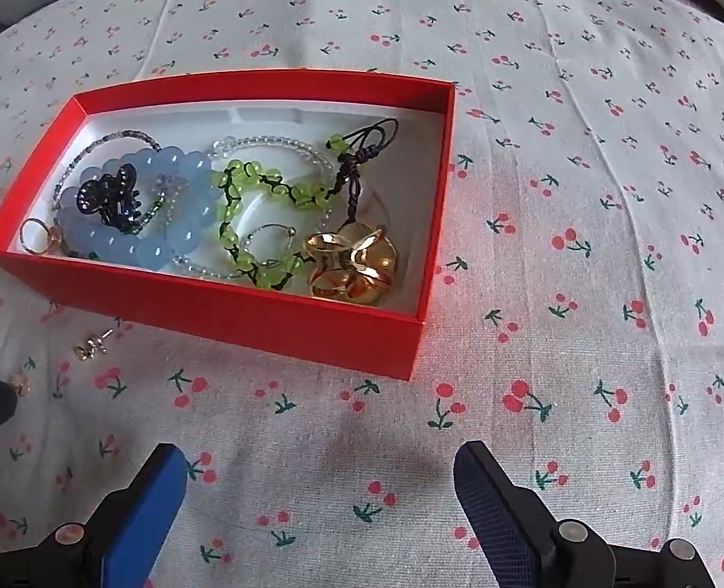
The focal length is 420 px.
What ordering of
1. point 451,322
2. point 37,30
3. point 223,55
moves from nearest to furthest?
point 451,322 → point 223,55 → point 37,30

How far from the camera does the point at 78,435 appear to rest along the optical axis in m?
0.132

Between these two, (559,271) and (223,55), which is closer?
(559,271)

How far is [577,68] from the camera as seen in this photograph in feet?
0.775

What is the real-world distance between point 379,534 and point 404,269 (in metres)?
0.081

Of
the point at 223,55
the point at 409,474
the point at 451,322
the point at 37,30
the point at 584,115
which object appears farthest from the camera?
the point at 37,30

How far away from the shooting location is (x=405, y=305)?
0.362 feet

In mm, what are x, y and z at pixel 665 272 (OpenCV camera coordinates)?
(142, -14, 158)

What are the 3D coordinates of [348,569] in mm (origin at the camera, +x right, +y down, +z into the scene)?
(-2, 85, 110)

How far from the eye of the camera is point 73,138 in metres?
0.158

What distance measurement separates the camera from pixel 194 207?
135 millimetres

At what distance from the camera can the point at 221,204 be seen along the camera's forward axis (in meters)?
0.135

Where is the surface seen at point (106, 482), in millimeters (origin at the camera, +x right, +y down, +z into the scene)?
(-94, 69, 123)

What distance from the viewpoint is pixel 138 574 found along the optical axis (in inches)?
2.58

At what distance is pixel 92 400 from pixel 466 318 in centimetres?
15.2

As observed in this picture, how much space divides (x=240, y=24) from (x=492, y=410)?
295 mm

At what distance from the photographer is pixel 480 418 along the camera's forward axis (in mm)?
134

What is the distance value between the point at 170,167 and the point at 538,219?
0.153 meters

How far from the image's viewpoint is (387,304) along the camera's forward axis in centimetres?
11.2

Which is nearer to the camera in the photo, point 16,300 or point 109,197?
point 109,197

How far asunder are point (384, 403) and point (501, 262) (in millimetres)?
76

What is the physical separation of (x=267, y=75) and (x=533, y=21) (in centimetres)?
23.1

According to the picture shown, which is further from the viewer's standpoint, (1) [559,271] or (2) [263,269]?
(1) [559,271]
